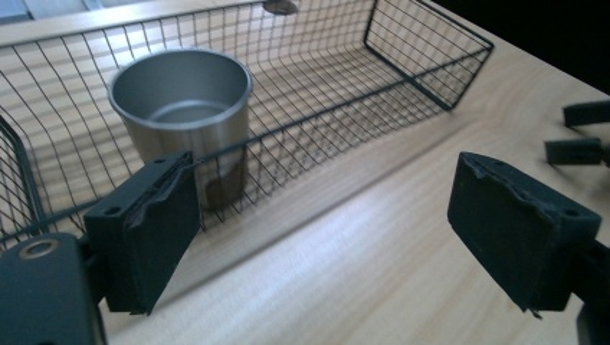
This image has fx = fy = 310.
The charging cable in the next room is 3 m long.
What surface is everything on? A light wood-grain tabletop
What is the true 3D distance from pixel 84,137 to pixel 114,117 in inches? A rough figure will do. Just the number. 1
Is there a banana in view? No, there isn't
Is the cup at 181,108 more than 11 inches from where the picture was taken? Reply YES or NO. NO
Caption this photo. Metal cup in a black wire basket
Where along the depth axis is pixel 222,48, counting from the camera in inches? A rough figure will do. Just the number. 14
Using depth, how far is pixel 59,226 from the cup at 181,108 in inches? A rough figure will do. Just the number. 4
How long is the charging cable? The charging cable is 3 m long.
